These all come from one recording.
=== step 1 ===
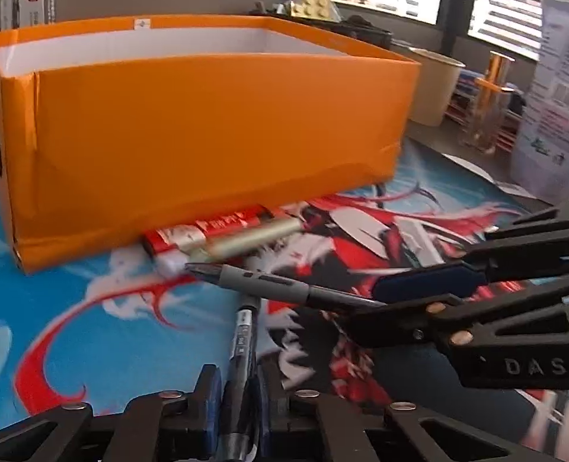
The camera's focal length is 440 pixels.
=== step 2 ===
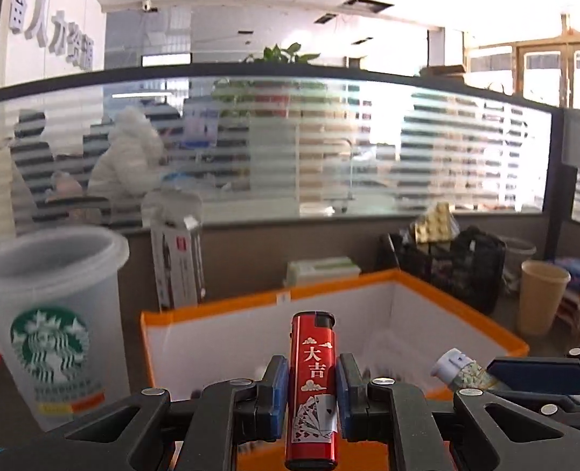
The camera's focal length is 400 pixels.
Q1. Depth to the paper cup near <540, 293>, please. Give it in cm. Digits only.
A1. 46.8

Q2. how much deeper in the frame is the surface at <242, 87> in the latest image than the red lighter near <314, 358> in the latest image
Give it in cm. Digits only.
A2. 38.2

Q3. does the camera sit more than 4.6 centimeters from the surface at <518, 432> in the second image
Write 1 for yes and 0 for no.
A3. 1

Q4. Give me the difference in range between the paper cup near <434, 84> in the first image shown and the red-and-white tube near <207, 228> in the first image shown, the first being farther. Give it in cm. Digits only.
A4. 28.5

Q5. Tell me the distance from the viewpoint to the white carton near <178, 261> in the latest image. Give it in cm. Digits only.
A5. 48.3

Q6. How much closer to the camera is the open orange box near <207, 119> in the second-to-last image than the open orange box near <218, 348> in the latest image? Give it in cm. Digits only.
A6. 15.9

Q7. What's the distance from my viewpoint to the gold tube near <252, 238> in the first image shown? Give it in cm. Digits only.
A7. 23.4

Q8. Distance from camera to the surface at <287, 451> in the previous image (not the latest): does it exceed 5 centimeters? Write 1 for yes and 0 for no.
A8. 1

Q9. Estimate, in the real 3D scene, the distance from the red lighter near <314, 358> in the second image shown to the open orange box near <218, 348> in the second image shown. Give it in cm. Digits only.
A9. 27.6

